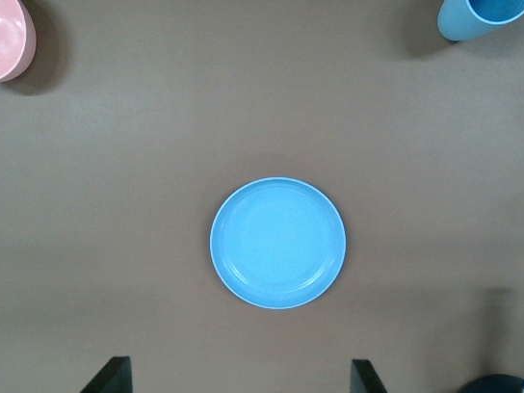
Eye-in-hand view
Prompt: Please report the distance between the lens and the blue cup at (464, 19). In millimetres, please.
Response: 431 millimetres

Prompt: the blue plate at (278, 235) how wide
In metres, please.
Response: 0.200 metres

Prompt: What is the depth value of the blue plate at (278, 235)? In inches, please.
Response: 22.2 inches

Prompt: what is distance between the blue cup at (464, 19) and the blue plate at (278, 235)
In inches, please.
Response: 14.0 inches

